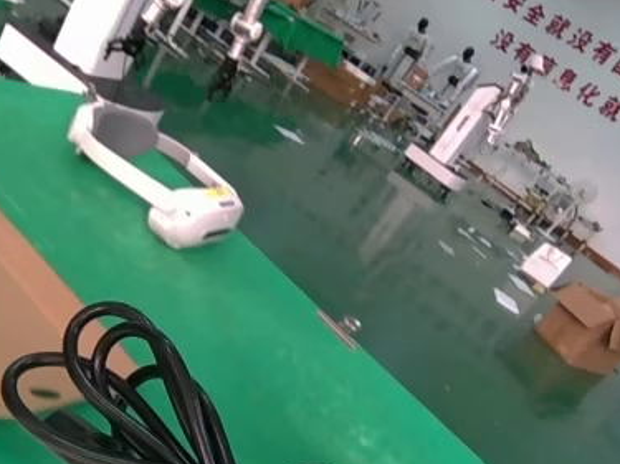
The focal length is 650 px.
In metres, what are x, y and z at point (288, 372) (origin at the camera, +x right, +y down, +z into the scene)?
(-0.025, 0.159, 0.722)

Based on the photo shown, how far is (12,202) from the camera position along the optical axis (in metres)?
0.69

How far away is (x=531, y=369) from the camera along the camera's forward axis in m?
3.47

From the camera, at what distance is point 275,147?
14.569 ft

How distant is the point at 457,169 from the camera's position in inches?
232.90

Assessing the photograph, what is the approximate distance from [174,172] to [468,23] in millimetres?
6695

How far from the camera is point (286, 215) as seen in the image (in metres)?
3.48

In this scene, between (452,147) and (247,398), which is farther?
(452,147)

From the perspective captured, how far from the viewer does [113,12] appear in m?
2.44

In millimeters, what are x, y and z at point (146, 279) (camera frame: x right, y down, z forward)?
(-184, 54, 714)

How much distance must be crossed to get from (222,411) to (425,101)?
6.77 m

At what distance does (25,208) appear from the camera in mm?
695

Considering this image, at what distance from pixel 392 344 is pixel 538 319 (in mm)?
1780

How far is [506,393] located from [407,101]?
4.59 m

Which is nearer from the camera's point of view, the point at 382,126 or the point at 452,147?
the point at 452,147

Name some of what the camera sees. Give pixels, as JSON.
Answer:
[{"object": "cable", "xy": [126, 405]}]

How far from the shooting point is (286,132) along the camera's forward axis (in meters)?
4.92

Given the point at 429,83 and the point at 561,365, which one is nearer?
the point at 561,365
